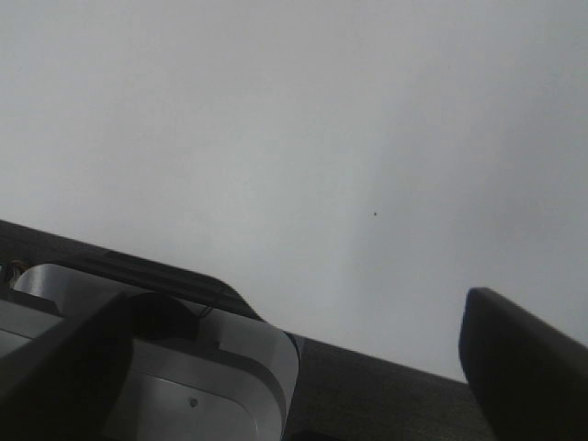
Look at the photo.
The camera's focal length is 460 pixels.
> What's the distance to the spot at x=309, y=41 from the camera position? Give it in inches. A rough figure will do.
about 13 inches
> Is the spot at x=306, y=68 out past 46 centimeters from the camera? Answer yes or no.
no
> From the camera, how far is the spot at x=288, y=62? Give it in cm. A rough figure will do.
about 32 centimeters
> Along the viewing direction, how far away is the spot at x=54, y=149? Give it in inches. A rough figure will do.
about 14 inches
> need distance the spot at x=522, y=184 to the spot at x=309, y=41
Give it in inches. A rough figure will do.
about 7 inches
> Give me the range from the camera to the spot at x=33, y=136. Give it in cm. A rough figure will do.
about 35 centimeters
